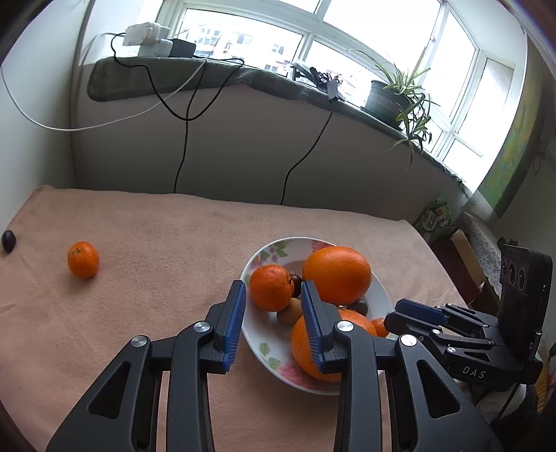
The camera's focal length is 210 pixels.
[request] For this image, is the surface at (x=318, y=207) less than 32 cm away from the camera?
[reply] nope
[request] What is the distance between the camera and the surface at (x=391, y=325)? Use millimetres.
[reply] ~151 mm
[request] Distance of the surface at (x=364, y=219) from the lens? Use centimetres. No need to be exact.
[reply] ~41 cm
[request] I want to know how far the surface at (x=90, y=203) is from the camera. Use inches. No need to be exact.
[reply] ~8 in
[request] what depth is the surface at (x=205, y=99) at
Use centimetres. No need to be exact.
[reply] ~31 cm
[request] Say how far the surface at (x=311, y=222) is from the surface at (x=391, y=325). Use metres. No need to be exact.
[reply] ~0.22 m
